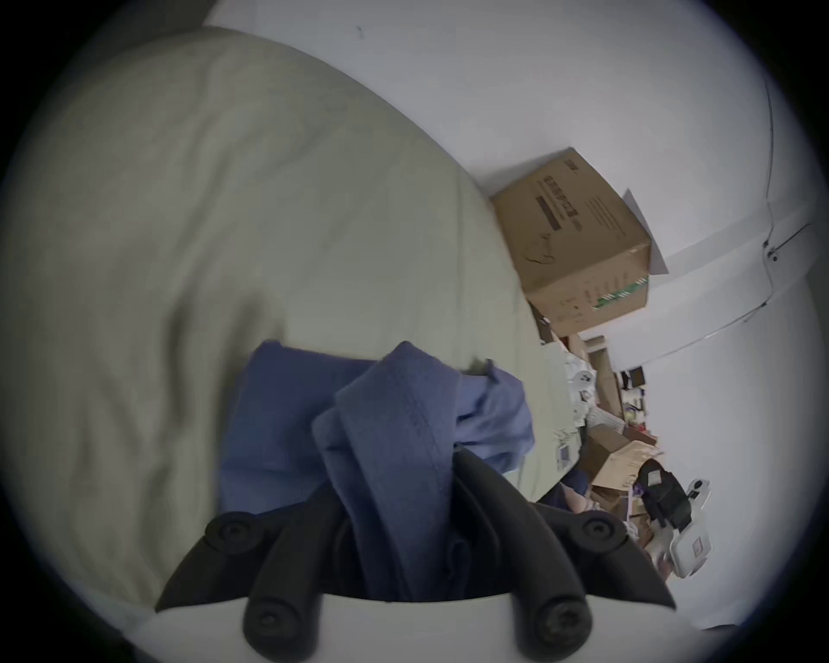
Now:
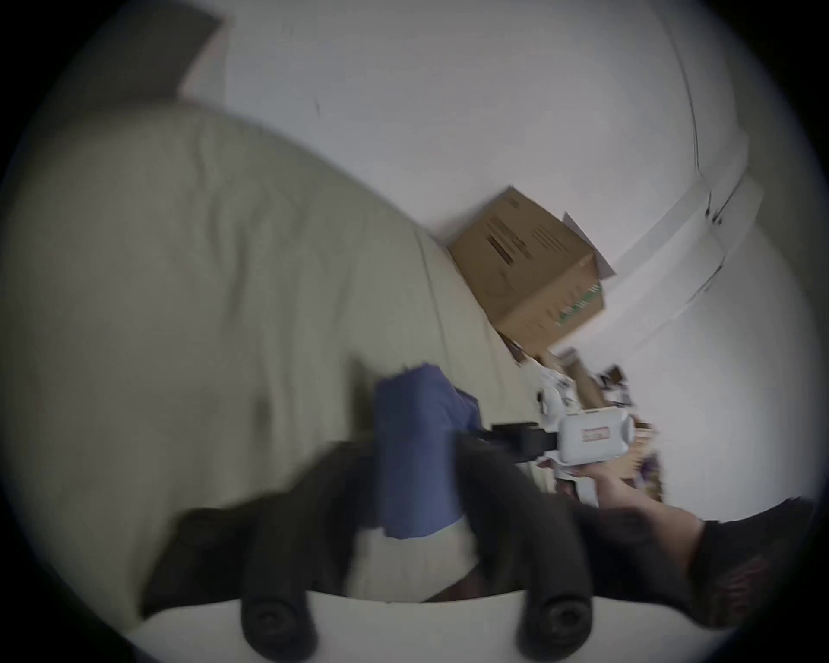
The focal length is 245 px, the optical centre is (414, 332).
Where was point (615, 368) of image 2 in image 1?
[640, 369]
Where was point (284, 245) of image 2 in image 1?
[276, 169]
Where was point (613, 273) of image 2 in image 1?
[664, 271]
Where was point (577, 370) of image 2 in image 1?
[601, 360]
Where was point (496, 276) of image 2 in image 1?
[539, 240]
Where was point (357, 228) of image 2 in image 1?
[382, 158]
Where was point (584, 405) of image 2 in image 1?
[600, 401]
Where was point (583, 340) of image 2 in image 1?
[615, 331]
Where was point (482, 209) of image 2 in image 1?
[536, 166]
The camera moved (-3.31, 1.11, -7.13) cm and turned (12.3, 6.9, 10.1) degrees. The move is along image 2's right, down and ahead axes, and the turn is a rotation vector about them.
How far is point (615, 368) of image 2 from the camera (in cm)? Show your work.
In image 1: (640, 369)
Lens distortion: too large to triangulate
Depth by eye: about 223.0 cm
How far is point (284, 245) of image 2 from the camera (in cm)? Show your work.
In image 1: (276, 169)
Lens distortion: too large to triangulate
Depth by eye: about 29.0 cm
